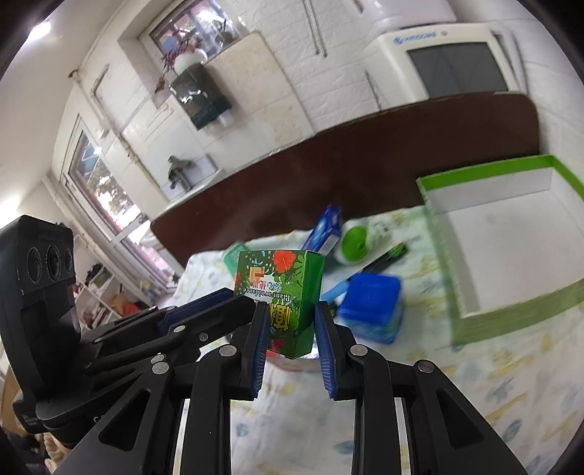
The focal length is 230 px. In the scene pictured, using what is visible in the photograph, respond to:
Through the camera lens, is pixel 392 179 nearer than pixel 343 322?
No

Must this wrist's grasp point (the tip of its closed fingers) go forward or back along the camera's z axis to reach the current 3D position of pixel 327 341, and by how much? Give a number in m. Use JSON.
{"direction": "back", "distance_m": 0.046}

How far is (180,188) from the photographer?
0.946 metres

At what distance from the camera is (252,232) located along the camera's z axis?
0.419 metres

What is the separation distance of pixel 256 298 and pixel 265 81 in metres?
0.790

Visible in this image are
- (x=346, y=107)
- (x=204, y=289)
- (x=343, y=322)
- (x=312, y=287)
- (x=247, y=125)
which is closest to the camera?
(x=312, y=287)

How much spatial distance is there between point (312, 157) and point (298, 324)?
0.807 feet

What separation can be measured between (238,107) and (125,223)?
1.461m

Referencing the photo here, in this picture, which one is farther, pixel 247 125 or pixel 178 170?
pixel 178 170

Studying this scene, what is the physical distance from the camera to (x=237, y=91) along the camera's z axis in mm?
655

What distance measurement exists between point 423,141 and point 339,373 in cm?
28.7

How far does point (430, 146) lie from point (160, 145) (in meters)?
1.079

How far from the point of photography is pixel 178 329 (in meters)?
0.091

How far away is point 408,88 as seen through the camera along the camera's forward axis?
0.218m

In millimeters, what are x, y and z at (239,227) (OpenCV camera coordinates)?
(-95, -43, 417)

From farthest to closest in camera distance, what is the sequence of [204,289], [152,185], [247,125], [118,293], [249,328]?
[118,293] > [152,185] > [247,125] > [204,289] > [249,328]

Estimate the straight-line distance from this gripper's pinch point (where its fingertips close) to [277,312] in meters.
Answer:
0.015

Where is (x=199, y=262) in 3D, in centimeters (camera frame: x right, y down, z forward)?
(-22.3, 3.0, 51.7)

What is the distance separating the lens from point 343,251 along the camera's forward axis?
0.919 ft

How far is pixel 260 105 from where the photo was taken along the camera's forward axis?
2.264ft

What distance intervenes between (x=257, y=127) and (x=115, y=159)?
91.2cm

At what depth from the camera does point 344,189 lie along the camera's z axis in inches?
12.24

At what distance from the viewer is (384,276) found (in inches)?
7.94

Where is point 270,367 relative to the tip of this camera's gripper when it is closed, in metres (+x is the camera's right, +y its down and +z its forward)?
(-0.025, 0.106, 0.118)

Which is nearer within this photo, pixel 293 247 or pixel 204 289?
pixel 293 247

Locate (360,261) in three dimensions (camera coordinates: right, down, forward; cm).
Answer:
(9.4, 1.4, 29.5)

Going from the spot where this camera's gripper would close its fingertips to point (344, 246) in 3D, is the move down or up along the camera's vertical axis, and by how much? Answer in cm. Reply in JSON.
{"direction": "up", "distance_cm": 4.1}
